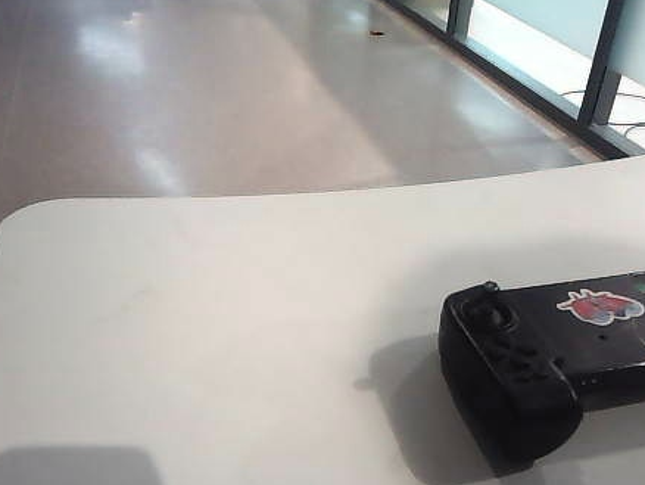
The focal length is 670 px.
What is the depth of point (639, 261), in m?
0.499
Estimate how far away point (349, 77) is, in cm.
292.5
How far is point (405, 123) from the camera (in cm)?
253.5
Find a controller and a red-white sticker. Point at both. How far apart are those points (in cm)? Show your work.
Controller: at (523, 350), depth ≈ 35.7 cm
Red-white sticker: at (598, 308), depth ≈ 40.6 cm
Gap in the image plane ≈ 6.5 cm
Depth gap = 40.6 − 35.7 = 4.9 cm
Distance = √(gap in the image plane² + depth gap²) = √(6.5² + 4.9²) = 8.1 cm
